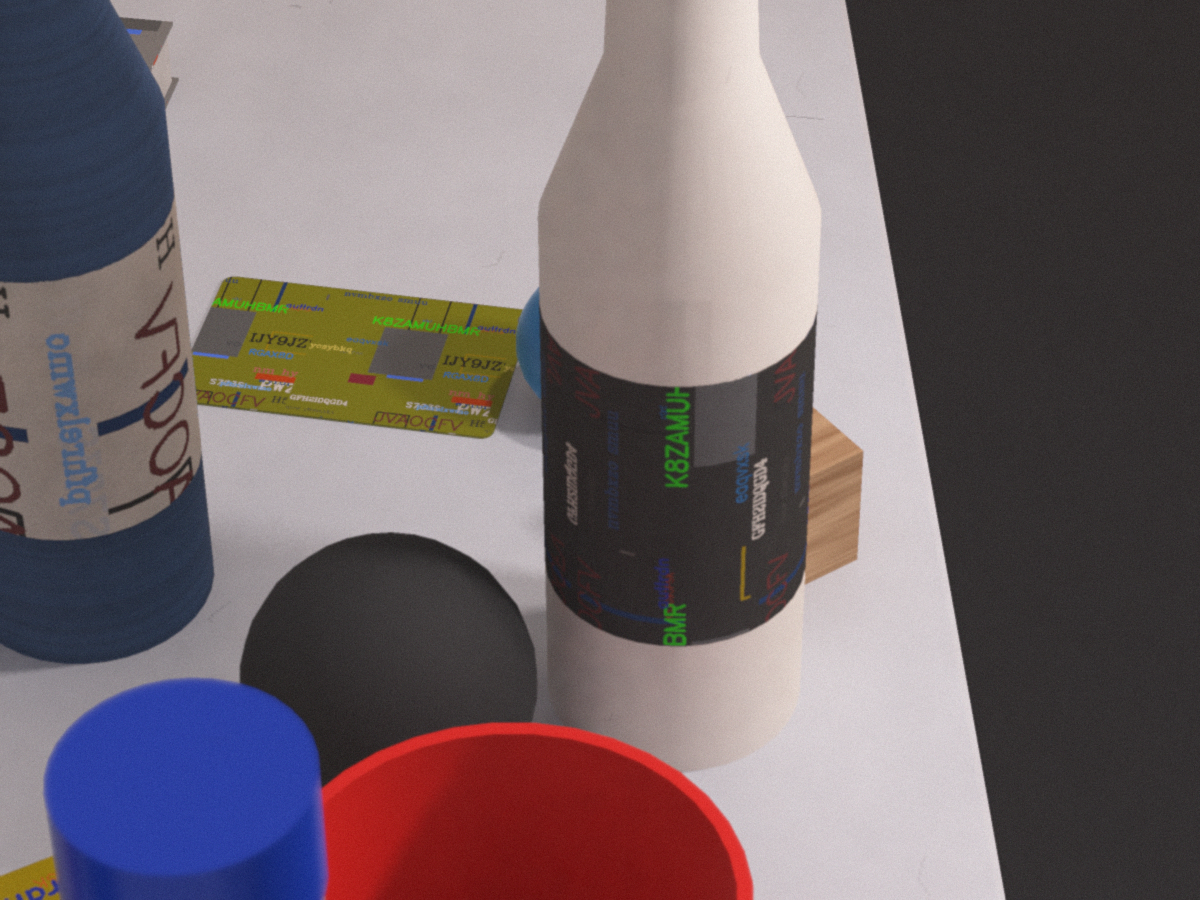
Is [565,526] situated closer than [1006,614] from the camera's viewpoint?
Yes

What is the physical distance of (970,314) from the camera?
212.5 cm

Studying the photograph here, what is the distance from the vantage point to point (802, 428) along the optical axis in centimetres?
74.8

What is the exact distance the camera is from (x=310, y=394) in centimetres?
89.7

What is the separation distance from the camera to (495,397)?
2.937 ft

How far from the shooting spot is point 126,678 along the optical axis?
817 mm

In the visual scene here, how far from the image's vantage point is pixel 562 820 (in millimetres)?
666

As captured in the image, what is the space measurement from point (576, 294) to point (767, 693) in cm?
12.3

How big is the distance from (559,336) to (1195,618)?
124.2 cm

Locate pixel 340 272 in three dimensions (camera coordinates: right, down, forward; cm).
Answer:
(-7.1, -4.9, 93.8)

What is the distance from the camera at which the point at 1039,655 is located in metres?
1.89

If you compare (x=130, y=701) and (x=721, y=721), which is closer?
(x=130, y=701)

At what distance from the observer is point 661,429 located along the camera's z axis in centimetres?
72.6

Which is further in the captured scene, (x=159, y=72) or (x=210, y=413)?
(x=159, y=72)

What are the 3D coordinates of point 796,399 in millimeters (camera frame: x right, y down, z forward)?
(42, -11, 738)

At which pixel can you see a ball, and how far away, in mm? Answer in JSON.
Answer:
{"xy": [390, 646], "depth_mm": 736}

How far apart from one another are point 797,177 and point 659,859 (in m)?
0.15

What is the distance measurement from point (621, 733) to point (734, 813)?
0.03 m
